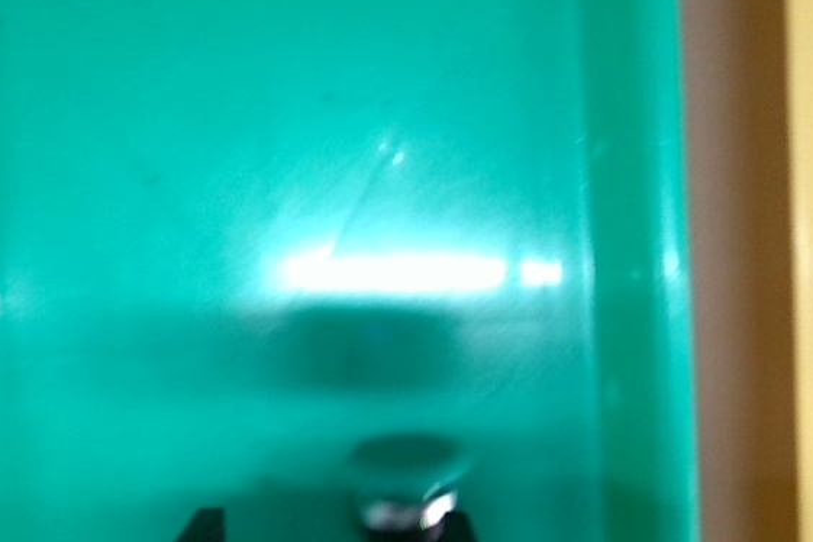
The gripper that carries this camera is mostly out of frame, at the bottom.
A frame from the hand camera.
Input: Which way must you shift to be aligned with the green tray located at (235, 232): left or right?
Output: Left
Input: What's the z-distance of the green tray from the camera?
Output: Approx. 7.5 inches
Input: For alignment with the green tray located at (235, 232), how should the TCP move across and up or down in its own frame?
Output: 1.4 inches left and 3.6 inches up
